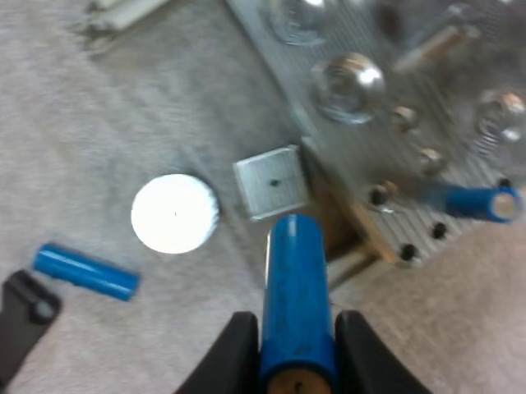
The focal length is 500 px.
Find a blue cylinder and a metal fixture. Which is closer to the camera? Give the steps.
Blue cylinder: pixel (62, 264), depth ≈ 31.8 cm
Metal fixture: pixel (349, 81), depth ≈ 28.9 cm
Depths: 28.9 < 31.8
Answer: metal fixture
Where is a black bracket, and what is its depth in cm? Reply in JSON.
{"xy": [31, 308], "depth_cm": 32.1}
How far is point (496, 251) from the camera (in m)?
0.358
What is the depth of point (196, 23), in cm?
33.4
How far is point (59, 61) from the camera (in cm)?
32.6
